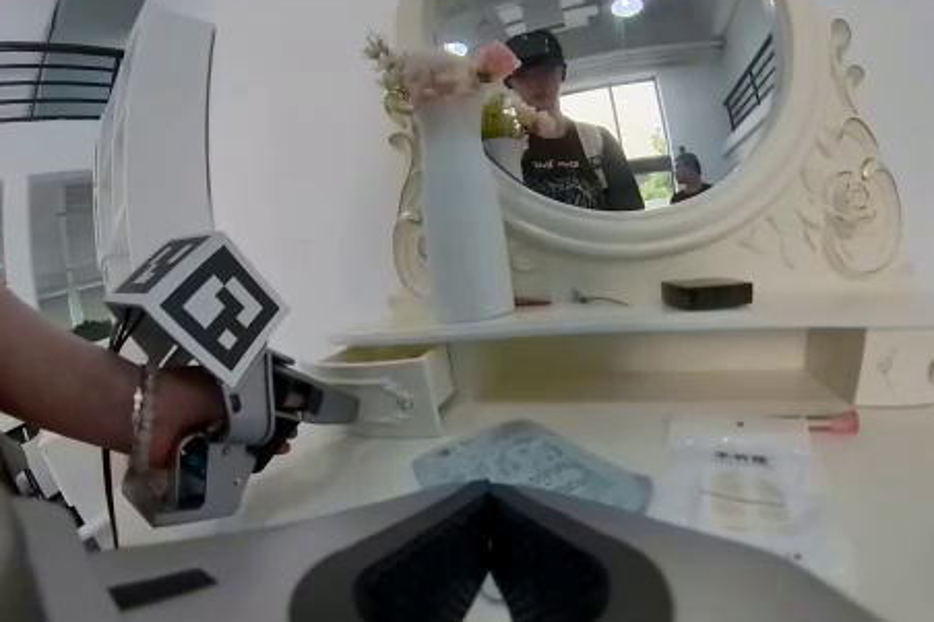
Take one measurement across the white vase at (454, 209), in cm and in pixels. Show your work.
Actual size ≈ 7.6 cm
Edges: (424, 213), (498, 204)
Size in the image = √((498 − 424)² + (213 − 204)²) = 75 px
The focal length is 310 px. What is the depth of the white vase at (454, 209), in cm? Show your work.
Distance from the camera = focal length × actual size / size in the image = 310 × 7.6 / 75 = 31.4 cm
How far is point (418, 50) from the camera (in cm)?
24.9
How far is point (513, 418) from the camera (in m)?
0.29
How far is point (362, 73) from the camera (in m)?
0.39
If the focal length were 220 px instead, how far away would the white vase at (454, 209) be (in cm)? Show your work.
Distance from the camera = focal length × actual size / size in the image = 220 × 7.6 / 75 = 22.3 cm
